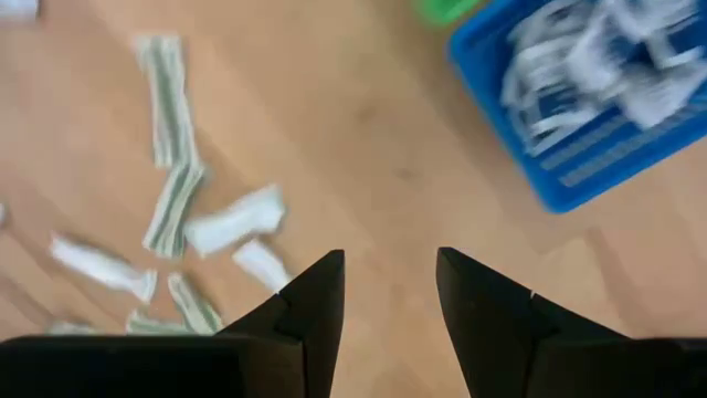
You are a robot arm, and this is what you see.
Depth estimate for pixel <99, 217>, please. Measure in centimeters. In camera coordinates, pixel <99, 217> has a depth of 28 cm.
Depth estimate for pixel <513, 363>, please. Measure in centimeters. In camera coordinates, pixel <513, 363> has a depth of 6 cm.
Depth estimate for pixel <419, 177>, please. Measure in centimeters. In camera coordinates, pixel <419, 177> has a depth of 25 cm.
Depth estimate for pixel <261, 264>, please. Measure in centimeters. In camera coordinates, pixel <261, 264> has a depth of 29 cm.
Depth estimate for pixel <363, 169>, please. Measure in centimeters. In camera coordinates, pixel <363, 169> has a depth of 25 cm.
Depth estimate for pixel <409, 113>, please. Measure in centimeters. In camera coordinates, pixel <409, 113> has a depth of 24 cm.
